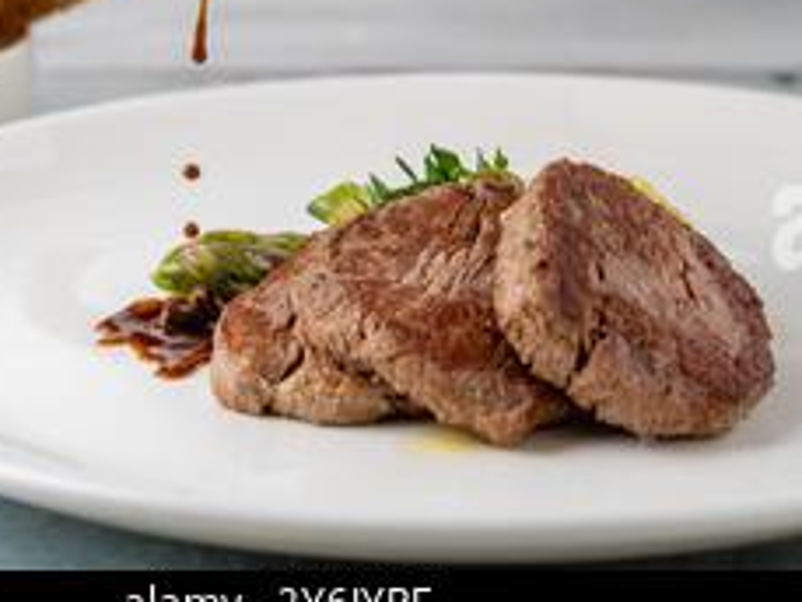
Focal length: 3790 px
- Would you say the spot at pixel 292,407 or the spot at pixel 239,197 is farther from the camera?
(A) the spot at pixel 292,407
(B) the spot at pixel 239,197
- B
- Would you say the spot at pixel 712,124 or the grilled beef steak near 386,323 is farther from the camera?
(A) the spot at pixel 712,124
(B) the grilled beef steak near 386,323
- A
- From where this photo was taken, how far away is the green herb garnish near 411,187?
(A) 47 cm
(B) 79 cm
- B
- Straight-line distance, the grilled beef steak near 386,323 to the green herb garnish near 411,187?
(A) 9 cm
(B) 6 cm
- A
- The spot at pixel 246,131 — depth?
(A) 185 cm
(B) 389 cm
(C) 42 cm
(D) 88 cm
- D
